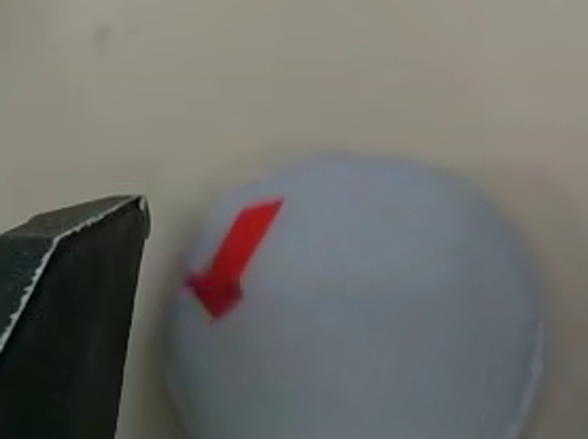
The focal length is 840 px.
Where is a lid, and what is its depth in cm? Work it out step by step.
Position in the image: (355, 331)
Edge pixels: (168, 332), (545, 350)
Apparent size = sqrt((545 - 168)^2 + (350 - 332)^2) = 377 px
Actual size: about 4.5 cm
Distance = focal length * actual size / apparent size = 840 * 4.5 / 377 = 10.0 cm
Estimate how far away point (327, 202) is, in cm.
10.7
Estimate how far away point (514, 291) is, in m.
0.101
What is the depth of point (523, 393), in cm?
9.4
